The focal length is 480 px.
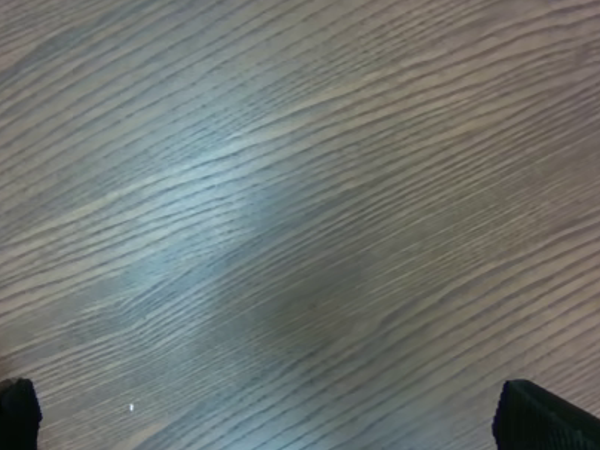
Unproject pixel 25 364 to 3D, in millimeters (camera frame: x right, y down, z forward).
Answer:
(-195, 100, 326)

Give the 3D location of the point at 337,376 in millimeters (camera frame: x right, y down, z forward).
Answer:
(27, 110, 352)

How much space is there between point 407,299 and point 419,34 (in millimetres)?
195

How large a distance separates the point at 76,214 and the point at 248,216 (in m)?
0.123

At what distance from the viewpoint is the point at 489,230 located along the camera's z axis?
36.8 cm

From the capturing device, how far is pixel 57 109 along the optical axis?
0.331m

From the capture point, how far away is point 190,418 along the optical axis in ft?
1.112

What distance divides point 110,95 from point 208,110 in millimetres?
71

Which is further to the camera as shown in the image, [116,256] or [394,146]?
[394,146]

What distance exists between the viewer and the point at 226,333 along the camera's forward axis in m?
0.343

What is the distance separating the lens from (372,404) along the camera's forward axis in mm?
355

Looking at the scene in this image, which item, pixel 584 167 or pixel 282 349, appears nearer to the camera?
pixel 282 349

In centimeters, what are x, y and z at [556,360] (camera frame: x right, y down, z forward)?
(18.9, 10.1, 37.2)

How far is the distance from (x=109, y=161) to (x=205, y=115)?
0.252 ft

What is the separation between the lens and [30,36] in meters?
0.330

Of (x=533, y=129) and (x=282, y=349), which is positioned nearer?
(x=282, y=349)

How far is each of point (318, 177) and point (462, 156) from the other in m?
0.108

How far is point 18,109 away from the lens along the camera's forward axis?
32.8cm

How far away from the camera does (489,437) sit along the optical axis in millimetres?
365

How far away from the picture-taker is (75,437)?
329 millimetres

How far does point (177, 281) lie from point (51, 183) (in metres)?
0.114
